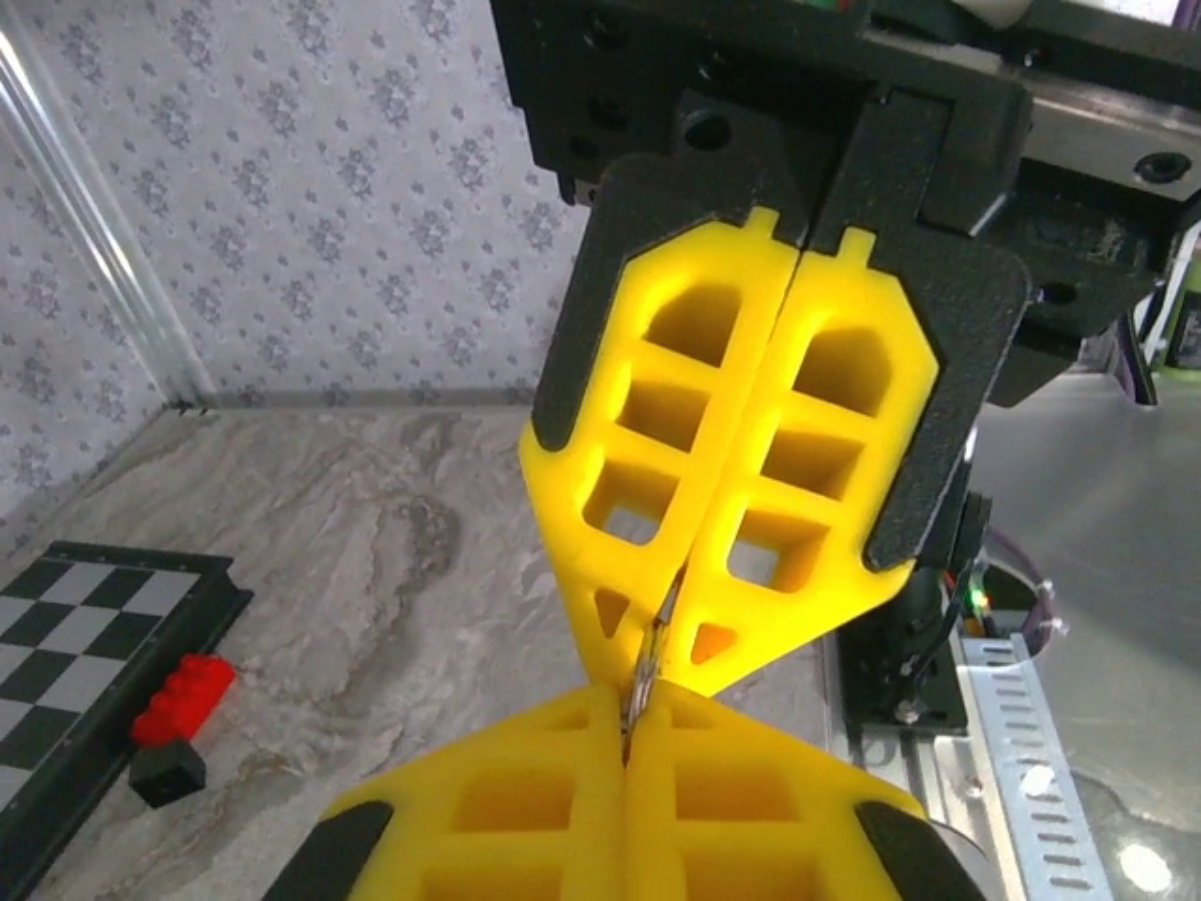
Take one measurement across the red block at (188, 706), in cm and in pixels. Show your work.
Real span ≈ 3.6 cm
Endpoints: (164, 688), (205, 720)
Span in pixels = √((205 - 164)² + (720 - 688)²) = 52 px
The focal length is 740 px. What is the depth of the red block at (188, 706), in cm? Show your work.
Depth = focal length · real span / span in pixels = 740 · 3.6 / 52 = 51.2 cm
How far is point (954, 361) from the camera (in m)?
0.087
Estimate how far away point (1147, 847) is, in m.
0.374
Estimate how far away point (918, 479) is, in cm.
8.8
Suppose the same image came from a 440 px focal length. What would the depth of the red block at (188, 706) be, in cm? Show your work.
Depth = focal length · real span / span in pixels = 440 · 3.6 / 52 = 30.5 cm
